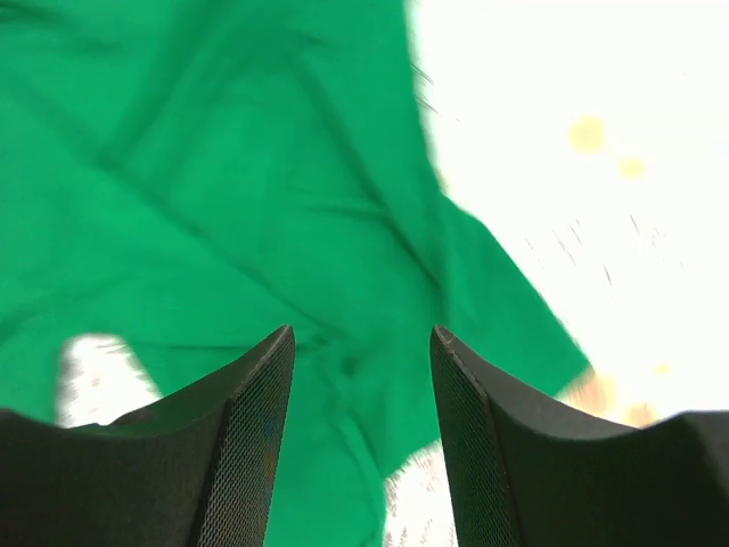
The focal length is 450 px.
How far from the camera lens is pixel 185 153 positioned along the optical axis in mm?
281

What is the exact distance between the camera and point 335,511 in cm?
27.3

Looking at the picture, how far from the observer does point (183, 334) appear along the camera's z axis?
27.4cm

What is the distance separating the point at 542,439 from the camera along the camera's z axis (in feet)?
0.19

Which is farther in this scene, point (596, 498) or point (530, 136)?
point (530, 136)

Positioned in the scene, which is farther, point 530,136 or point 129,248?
point 530,136

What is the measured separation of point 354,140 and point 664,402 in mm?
283

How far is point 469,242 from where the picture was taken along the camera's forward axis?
0.30 meters

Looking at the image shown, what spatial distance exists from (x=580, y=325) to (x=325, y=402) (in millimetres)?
182

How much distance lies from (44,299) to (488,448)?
0.986 ft

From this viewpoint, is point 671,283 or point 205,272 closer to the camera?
point 205,272

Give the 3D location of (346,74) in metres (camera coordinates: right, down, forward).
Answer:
(-0.012, -0.132, 0.288)

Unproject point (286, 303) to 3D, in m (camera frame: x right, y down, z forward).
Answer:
(-0.050, 0.016, 0.286)

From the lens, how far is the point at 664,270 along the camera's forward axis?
0.31m

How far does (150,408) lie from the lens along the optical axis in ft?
0.27

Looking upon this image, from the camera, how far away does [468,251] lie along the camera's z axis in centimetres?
29.9

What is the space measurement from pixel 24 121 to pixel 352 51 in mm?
207
